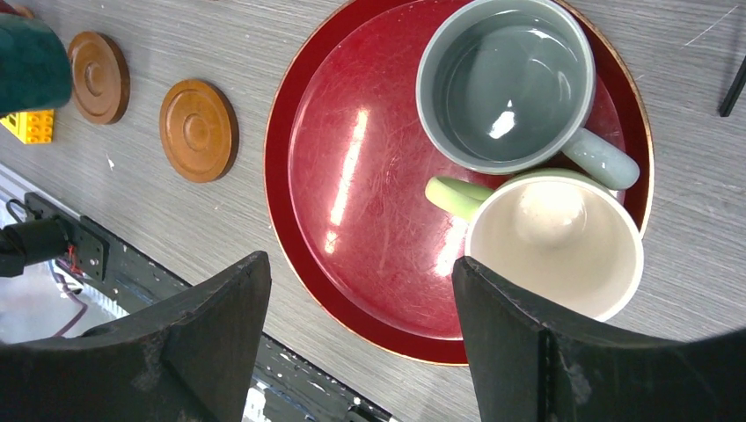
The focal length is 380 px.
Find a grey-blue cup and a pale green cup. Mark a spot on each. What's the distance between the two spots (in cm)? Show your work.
Grey-blue cup: pixel (506, 74), depth ≈ 26.6 cm
Pale green cup: pixel (552, 235), depth ≈ 27.8 cm
Difference in the image plane ≈ 12.0 cm
Depth difference = 27.8 − 26.6 = 1.2 cm
Total distance = √(difference in the image plane² + depth difference²) = √(12.0² + 1.2²) = 12.1 cm
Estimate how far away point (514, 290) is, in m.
0.103
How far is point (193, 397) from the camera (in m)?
0.083
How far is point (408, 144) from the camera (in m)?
0.316
